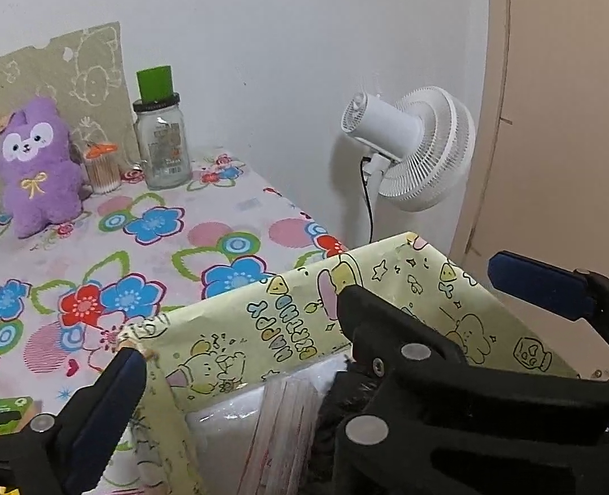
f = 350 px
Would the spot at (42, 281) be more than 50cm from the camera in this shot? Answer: Nope
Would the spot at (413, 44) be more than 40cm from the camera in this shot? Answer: Yep
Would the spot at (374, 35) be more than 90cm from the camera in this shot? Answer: Nope
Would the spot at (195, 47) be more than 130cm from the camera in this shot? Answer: Nope
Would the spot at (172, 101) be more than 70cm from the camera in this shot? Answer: Nope
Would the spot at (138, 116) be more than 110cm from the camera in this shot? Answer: Nope
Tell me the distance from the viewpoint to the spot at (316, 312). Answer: Approximately 21.1cm
